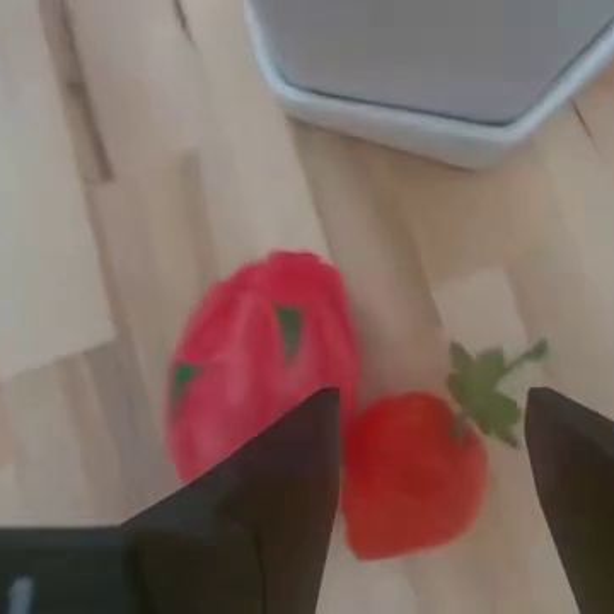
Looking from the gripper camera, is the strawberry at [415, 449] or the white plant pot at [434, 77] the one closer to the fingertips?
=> the strawberry
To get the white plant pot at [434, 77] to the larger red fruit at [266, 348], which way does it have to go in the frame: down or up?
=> down
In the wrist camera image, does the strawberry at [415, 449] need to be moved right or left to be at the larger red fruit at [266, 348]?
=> left
